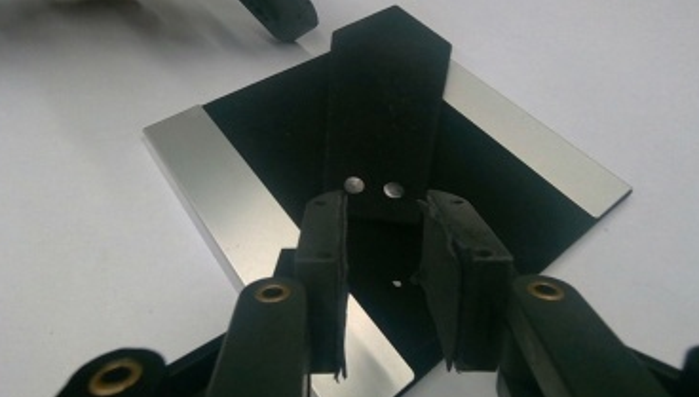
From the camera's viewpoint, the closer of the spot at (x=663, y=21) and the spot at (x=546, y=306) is the spot at (x=546, y=306).
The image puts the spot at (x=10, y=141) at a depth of 19.0 centimeters.
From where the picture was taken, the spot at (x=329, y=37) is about 24.9 centimeters away.
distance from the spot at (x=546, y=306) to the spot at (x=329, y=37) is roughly 22.0 centimeters
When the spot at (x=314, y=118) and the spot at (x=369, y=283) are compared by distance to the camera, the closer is the spot at (x=369, y=283).
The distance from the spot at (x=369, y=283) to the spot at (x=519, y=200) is 7.9 centimeters.
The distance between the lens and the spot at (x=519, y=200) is 18.1 centimeters.
